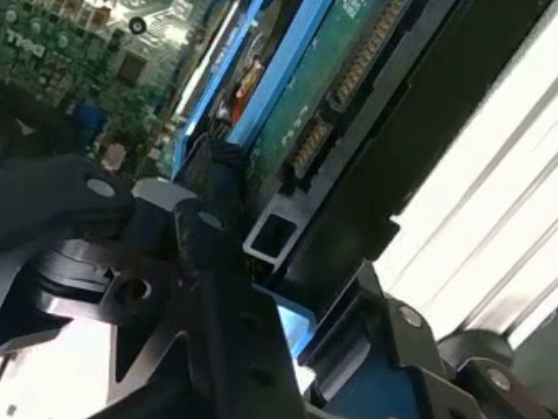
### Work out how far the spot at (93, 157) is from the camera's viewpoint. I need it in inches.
Around 17.2 inches.

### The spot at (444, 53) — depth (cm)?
It's roughly 11.2 centimetres from the lens.

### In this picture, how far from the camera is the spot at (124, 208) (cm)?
11.0 centimetres or so.

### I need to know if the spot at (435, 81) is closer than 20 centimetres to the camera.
yes

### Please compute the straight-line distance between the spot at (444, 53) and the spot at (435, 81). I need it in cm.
Approximately 0.5 centimetres.

